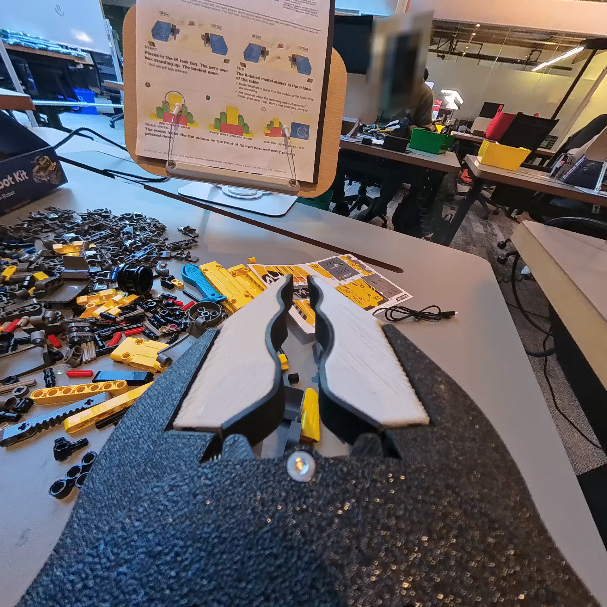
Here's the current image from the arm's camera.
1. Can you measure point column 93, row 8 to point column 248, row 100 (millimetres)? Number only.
3424
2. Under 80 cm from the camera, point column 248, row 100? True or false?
true
